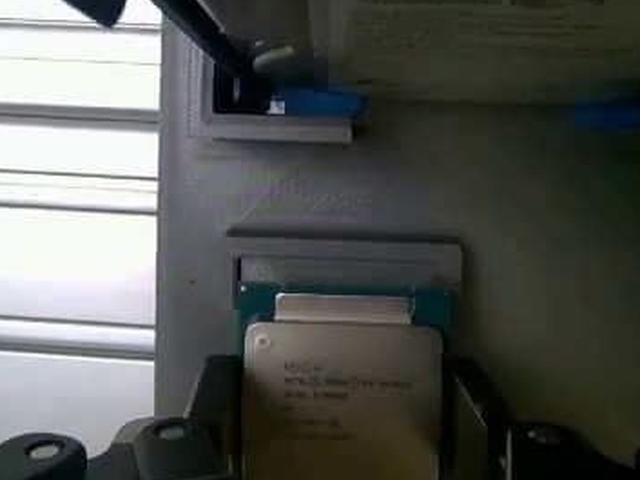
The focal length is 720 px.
- farther of the cpu at 339,404 and the grey fixture at 611,274: the grey fixture
- the spot at 307,133 distance to camera: 14 cm
- camera range to the spot at 40,182: 18 cm
- camera depth of the spot at 40,169: 18 cm
- camera-to-spot at 472,303 distance: 18 cm
- the spot at 548,352 observed depth: 18 cm
